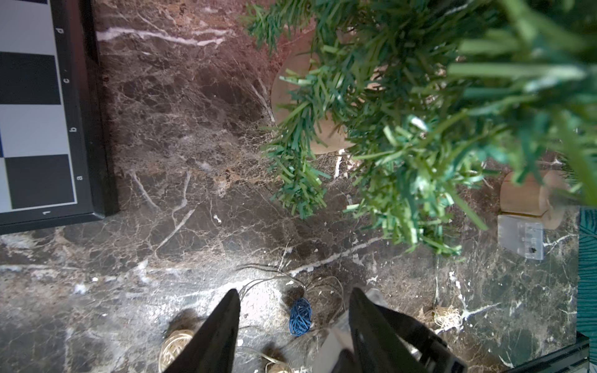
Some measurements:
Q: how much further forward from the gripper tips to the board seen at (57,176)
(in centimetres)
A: 6.6
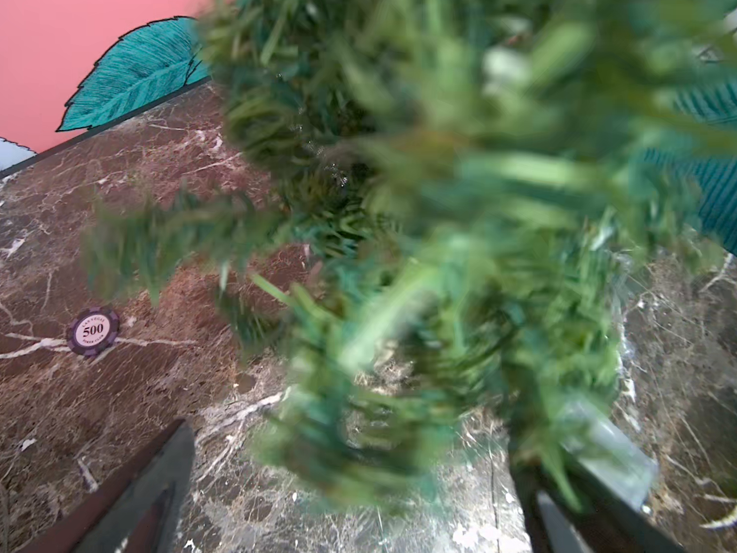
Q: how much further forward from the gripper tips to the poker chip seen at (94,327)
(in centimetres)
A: 16.8
